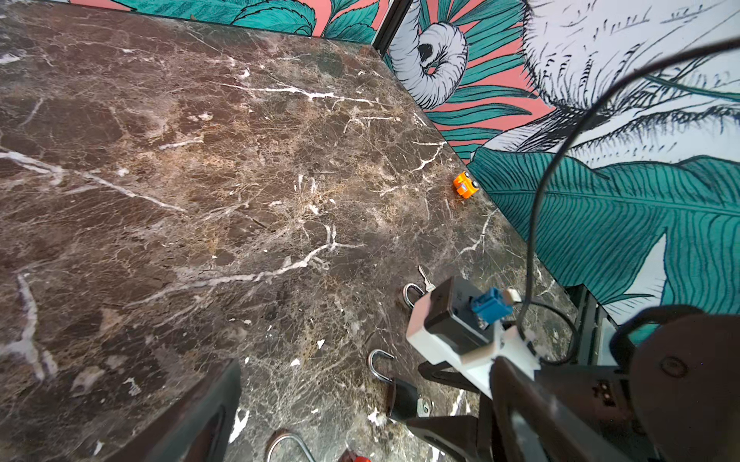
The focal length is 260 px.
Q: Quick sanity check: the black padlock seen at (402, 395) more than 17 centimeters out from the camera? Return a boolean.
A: true
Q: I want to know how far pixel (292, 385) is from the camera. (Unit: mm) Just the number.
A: 223
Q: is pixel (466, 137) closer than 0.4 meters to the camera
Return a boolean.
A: false
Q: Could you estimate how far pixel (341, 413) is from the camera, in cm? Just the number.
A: 23.1
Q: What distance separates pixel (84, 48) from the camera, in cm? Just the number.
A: 27.8
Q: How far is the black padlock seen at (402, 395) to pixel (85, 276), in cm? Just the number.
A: 27.9
